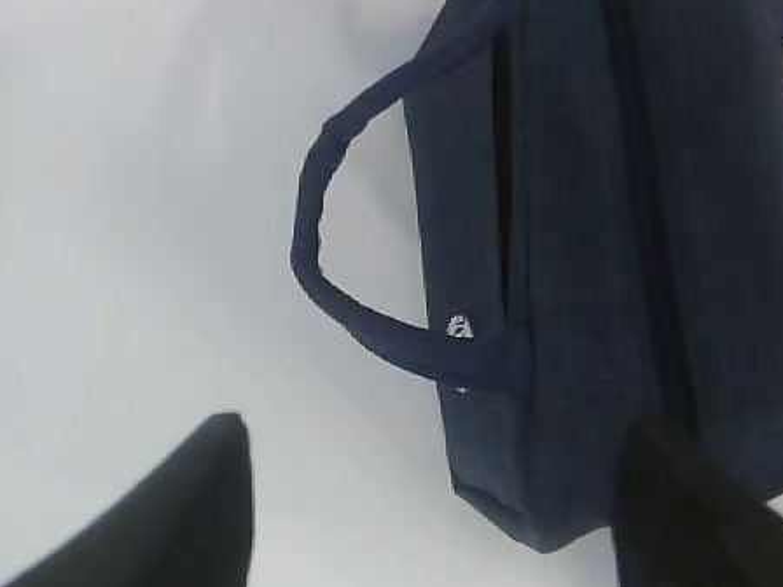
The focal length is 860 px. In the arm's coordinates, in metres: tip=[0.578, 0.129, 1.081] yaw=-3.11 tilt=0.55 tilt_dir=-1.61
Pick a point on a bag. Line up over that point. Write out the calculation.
Bag: at (624, 264)
Where the gripper would land: (396, 421)
Error right in the image ≈ 0.077 m
Error up in the image ≈ 0.058 m
Image right, in the arm's axes = (cos(yaw), sin(yaw)) = (cos(-3.11), sin(-3.11)) = (-1.000, -0.032)
Image up, in the arm's axes = (-sin(yaw), cos(yaw)) = (0.032, -1.000)
Move = error right × image right + error up × image up = 0.077 × (-1.000, -0.032) + 0.058 × (0.032, -1.000) = (-0.075, -0.060) m
Target = tip + move = (0.578, 0.129) + (-0.075, -0.060) = (0.503, 0.069) m
Length of the move = √((-0.075)² + (-0.060)²) = 0.096 m
Lined up to begin with (within 0.02 m)? 0.096 ≥ 0.02, so no
